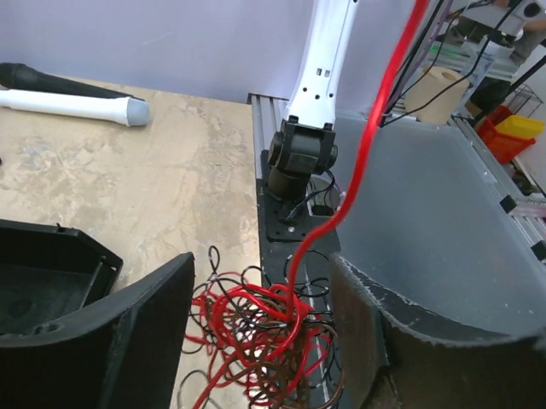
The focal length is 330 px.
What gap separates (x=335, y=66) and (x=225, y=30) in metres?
0.325

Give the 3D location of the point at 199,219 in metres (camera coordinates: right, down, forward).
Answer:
(-0.116, 0.018, 0.489)

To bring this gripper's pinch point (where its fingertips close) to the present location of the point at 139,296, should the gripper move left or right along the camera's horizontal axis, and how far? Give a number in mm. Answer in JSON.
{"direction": "left", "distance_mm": 32}

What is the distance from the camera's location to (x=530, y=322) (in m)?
0.493

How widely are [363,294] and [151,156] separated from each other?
20.64 inches

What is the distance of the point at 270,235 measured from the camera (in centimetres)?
48.8

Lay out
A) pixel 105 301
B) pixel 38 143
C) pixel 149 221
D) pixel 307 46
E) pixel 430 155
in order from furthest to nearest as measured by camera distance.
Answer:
1. pixel 430 155
2. pixel 38 143
3. pixel 149 221
4. pixel 307 46
5. pixel 105 301

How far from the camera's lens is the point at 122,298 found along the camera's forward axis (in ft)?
0.303

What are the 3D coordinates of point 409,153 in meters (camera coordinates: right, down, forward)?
(0.287, -0.117, 0.723)

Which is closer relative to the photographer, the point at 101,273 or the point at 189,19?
the point at 101,273

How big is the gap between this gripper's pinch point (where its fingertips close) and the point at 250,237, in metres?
0.344

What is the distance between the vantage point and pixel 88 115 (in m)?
0.561

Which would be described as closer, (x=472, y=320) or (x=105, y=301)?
(x=105, y=301)

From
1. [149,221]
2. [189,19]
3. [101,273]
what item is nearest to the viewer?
[101,273]

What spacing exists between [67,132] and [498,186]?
854 millimetres

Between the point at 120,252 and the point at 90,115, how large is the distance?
280 mm

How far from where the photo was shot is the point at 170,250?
445mm

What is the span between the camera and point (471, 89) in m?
0.859

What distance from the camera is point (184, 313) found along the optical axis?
130 mm

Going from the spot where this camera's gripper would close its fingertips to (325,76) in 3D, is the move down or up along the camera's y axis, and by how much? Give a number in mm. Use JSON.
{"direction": "up", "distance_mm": 187}

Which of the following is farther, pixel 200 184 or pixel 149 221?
pixel 200 184

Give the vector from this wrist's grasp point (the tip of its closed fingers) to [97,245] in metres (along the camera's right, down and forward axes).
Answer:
(-0.189, 0.018, 0.212)

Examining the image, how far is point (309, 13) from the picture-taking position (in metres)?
0.622

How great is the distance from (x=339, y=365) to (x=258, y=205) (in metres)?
0.258

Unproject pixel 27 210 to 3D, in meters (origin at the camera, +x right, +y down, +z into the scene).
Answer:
(-0.331, 0.005, 0.434)

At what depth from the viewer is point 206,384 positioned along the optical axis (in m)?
0.350

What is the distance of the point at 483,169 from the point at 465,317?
42.0 cm
